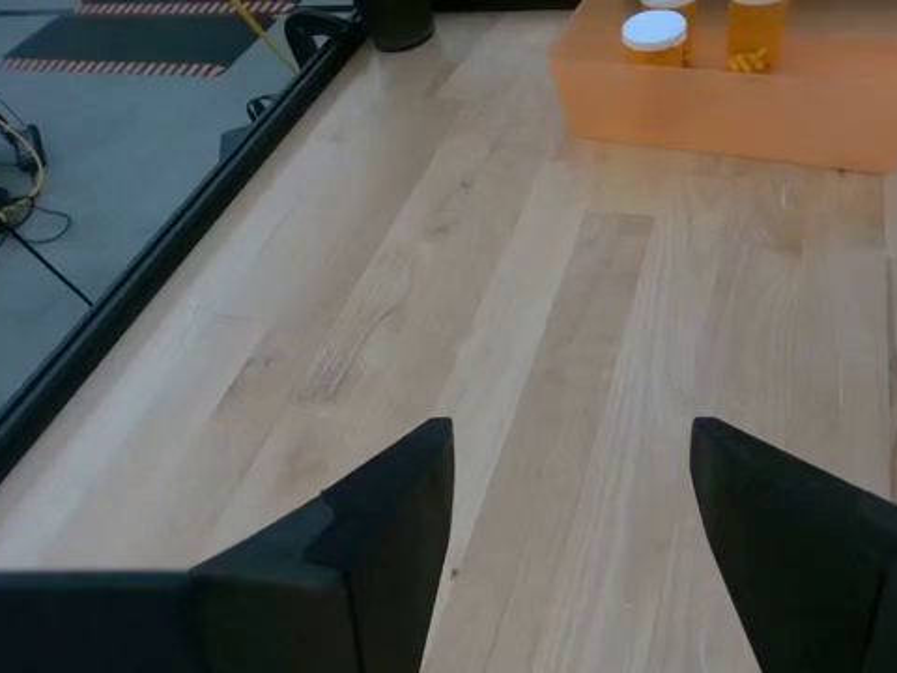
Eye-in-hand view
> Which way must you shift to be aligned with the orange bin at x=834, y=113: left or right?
Right, judging by the image.
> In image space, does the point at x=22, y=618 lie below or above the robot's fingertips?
The point at x=22, y=618 appears below the robot's fingertips in the picture.
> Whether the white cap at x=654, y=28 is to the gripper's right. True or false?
true
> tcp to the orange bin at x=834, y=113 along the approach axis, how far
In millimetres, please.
Roughly 301mm ahead of the tips.
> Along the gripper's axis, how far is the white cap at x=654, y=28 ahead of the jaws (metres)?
Approximately 0.375m.
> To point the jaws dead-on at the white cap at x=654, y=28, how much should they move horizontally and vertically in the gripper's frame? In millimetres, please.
Move 82mm to the right and 117mm up.
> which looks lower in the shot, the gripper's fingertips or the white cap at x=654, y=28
In the shot, the gripper's fingertips appear lower than the white cap at x=654, y=28.
